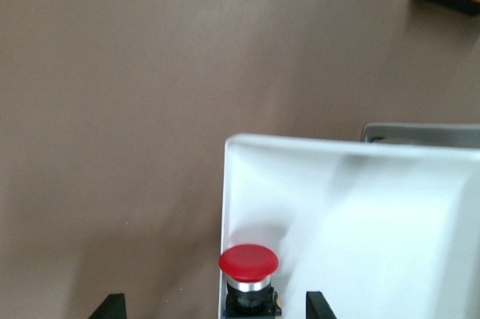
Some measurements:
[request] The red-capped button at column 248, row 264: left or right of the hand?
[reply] The red-capped button at column 248, row 264? right.
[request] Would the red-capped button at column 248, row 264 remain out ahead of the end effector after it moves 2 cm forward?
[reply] yes
